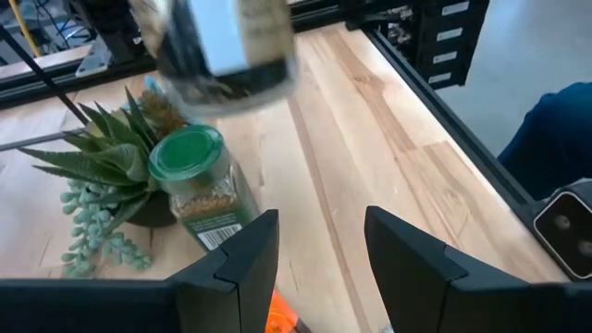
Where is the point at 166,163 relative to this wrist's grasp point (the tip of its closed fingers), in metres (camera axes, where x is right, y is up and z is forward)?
(-0.083, 0.022, 0.056)

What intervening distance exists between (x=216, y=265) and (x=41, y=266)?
0.984ft

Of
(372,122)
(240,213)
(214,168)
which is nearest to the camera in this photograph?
(214,168)

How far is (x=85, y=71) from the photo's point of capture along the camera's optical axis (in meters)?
0.457

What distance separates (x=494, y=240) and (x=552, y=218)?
0.039 meters

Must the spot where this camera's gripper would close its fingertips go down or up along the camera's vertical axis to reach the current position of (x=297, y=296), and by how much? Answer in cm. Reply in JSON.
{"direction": "down", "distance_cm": 7.1}

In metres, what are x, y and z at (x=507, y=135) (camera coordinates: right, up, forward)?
(0.841, 0.136, 1.195)

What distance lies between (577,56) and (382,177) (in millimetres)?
1829

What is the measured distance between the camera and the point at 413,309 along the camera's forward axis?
2.80 inches

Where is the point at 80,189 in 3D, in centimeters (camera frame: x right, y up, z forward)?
(-16.9, -1.5, 23.0)

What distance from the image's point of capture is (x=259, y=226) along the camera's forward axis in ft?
0.284

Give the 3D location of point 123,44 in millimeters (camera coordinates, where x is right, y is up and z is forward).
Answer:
(-262, 186, 444)

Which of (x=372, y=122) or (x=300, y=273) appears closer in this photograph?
(x=300, y=273)

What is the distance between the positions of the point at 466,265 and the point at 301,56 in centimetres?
41.6

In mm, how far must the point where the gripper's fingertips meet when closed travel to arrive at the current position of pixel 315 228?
139

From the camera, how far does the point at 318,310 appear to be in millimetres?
204

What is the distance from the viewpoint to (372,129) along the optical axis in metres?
0.311

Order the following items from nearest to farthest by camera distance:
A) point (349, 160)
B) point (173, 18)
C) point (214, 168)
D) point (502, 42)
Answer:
point (173, 18) < point (214, 168) < point (349, 160) < point (502, 42)

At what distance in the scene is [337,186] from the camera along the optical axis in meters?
0.271

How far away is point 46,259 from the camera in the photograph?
0.268 meters

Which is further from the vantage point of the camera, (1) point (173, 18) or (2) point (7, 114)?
(2) point (7, 114)

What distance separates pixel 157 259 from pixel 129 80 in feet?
1.102

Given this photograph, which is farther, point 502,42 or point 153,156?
point 502,42

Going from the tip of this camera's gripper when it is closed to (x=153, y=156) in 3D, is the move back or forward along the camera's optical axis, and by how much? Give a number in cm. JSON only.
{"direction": "forward", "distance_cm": 6.1}

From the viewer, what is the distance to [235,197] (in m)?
0.178

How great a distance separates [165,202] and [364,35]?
14.61 inches

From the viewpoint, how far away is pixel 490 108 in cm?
130.8
